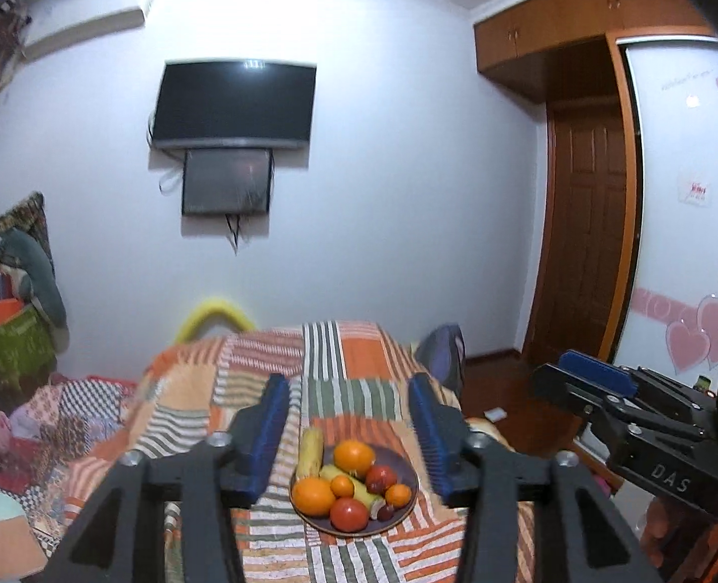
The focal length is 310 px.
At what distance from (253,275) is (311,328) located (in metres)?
0.666

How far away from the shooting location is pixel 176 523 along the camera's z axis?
0.895 ft

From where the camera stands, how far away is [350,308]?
1.617m

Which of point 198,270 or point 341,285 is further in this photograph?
point 341,285

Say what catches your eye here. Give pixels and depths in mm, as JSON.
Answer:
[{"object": "small dark red fruit", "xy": [386, 512], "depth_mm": 340}, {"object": "large orange", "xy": [353, 457], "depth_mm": 410}, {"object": "wooden door", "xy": [586, 229], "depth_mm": 1612}, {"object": "TV", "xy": [234, 103], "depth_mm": 1088}, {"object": "smaller screen", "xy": [227, 181], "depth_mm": 1168}, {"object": "bed", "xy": [299, 380], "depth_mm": 657}]

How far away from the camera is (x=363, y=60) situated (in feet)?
4.249

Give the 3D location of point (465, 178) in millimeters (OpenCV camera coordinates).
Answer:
(637, -681, 1691)

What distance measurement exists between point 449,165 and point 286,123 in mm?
943

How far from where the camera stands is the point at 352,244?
1.535m

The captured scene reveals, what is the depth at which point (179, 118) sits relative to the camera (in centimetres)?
101.0

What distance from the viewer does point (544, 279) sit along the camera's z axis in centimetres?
197.8

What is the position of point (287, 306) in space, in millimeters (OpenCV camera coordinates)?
(-351, 71, 1488)

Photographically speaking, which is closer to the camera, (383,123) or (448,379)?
(383,123)

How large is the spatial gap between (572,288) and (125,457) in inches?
89.62

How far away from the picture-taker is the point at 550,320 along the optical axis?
6.319 ft

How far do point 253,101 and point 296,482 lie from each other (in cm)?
138.7

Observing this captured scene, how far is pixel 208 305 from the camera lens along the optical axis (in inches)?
51.95

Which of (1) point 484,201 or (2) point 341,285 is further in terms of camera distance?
(1) point 484,201
